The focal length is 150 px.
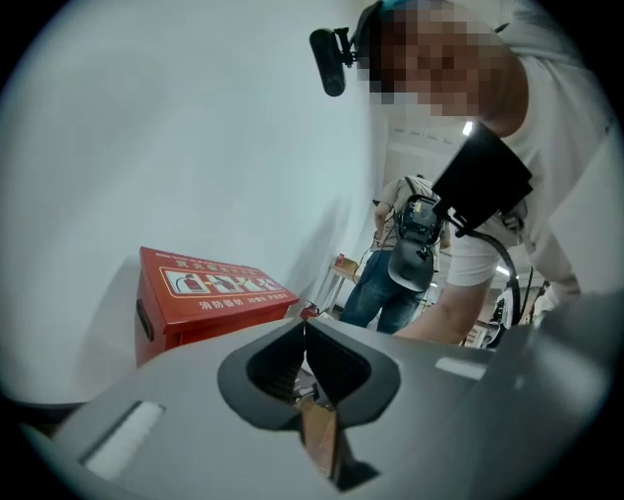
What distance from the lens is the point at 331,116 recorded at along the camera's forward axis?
55.4 centimetres

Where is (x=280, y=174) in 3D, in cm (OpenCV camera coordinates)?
(-10.2, -24.3, 44.4)

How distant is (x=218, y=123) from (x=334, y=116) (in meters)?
0.60

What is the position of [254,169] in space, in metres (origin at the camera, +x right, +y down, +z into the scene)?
(-0.155, -0.215, 0.354)

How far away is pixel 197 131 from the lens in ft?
0.66

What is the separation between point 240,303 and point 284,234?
15.20 inches

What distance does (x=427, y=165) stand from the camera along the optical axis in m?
1.82

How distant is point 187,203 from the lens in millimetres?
242

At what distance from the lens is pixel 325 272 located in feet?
4.31

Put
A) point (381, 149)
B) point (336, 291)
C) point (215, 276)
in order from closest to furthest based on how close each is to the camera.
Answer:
point (215, 276)
point (381, 149)
point (336, 291)

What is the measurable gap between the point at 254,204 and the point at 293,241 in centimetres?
29.2

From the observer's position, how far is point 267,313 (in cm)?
28.0

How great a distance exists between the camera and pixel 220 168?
0.911ft

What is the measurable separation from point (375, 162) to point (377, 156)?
117 millimetres

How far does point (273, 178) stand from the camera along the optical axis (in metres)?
0.42

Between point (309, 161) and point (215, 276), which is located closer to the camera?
point (215, 276)

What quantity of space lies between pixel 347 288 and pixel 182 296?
2.70 metres

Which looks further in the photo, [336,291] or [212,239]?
[336,291]

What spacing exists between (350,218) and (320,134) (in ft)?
3.21

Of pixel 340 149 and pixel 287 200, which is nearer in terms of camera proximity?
pixel 287 200

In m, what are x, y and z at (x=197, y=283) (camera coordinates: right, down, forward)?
(-0.179, 0.053, 0.195)

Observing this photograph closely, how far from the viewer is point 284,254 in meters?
0.63

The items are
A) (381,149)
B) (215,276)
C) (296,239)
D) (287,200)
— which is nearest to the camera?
(215,276)
